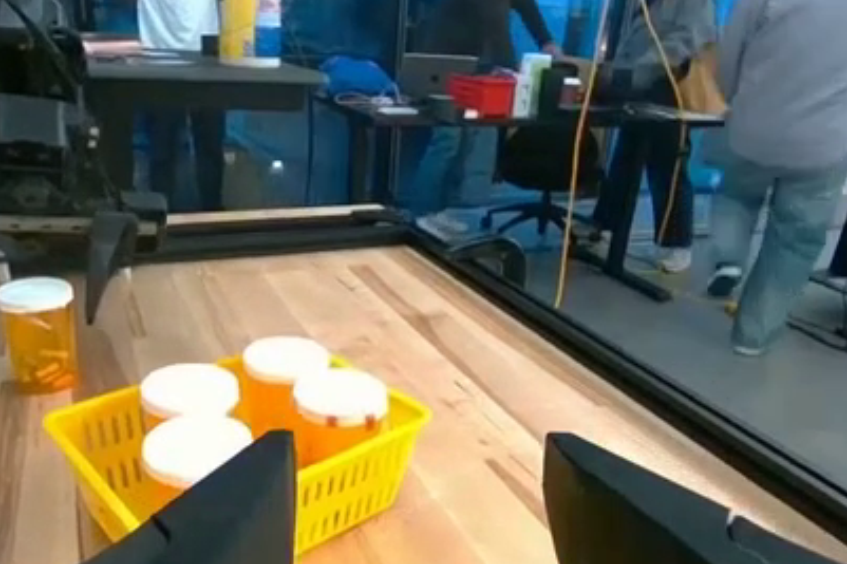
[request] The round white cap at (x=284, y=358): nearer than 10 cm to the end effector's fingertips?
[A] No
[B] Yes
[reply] A
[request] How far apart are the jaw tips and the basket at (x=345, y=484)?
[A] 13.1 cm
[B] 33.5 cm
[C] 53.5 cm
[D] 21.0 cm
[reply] D
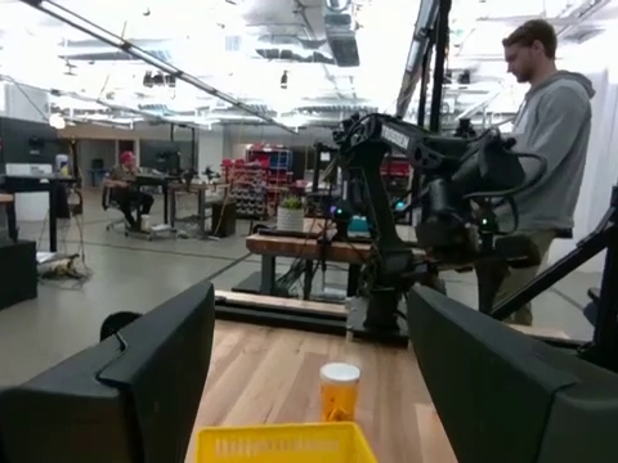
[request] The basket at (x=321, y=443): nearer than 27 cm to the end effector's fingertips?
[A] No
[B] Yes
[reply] A
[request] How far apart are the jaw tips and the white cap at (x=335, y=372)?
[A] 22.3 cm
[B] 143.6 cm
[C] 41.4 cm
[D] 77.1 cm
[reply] C
